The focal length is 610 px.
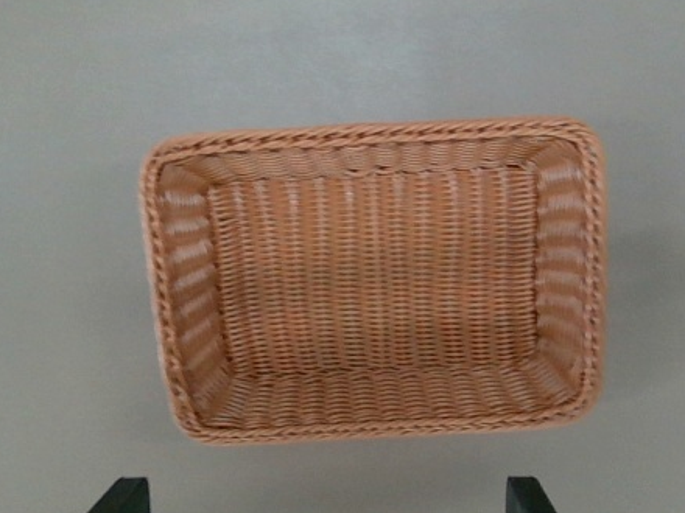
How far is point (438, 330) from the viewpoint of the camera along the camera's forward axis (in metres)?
0.52

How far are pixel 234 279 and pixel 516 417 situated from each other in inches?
10.10

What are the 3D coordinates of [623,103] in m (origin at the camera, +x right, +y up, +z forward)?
(0.231, 0.126, 0.485)

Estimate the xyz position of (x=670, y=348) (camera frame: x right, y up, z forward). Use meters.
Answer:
(0.292, -0.083, 0.522)

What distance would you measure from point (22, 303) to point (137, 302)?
0.325 feet

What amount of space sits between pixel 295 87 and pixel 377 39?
0.08m

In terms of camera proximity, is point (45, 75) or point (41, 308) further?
point (41, 308)

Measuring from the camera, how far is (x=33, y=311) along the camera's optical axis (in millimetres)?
527

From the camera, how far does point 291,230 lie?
1.653 ft

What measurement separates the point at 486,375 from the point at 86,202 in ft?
1.20

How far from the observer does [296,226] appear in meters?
0.50

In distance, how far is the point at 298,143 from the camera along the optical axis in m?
0.43

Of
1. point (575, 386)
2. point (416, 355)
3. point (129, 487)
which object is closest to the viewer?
point (129, 487)

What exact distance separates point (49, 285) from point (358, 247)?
0.27 m

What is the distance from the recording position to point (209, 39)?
484 millimetres

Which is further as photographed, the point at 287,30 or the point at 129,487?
the point at 287,30

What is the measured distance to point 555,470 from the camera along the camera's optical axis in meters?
0.55

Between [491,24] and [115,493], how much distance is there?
0.45 m

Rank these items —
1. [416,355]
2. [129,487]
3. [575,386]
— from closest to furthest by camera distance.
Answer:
[129,487] < [575,386] < [416,355]

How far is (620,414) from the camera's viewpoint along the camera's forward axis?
53.3 cm

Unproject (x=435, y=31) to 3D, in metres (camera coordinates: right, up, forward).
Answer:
(0.074, 0.179, 0.478)

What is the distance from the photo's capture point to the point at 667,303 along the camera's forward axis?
1.688 feet
